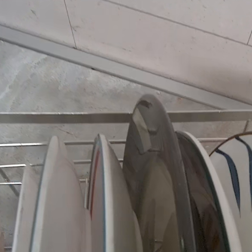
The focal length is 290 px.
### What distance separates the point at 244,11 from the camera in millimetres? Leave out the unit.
318

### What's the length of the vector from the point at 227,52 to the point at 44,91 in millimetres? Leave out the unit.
239

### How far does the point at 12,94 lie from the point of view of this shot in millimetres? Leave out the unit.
414

